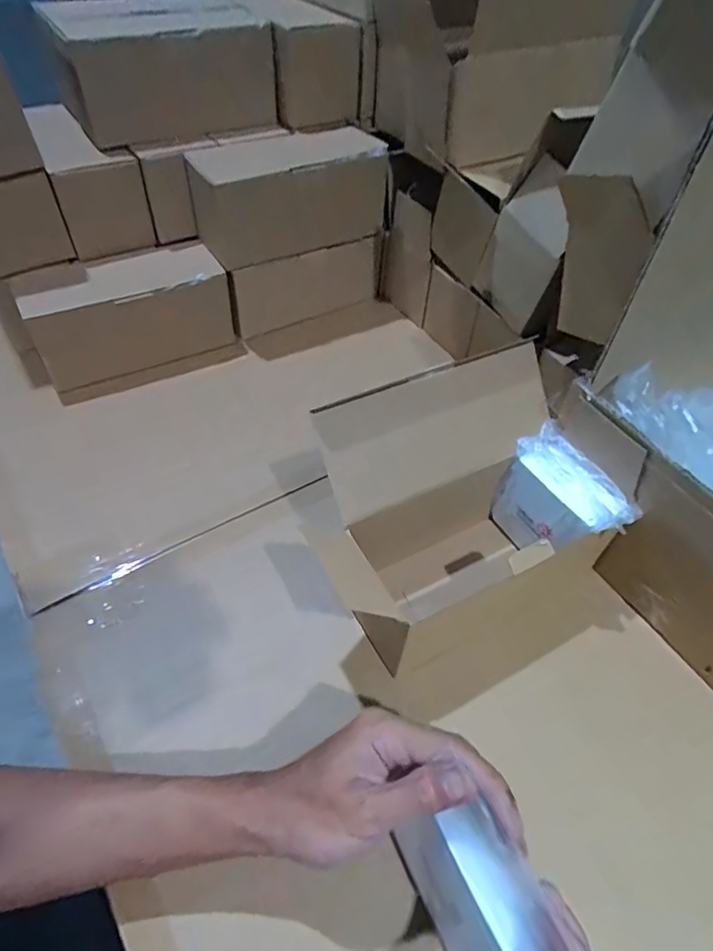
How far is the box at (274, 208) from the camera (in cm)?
65.4
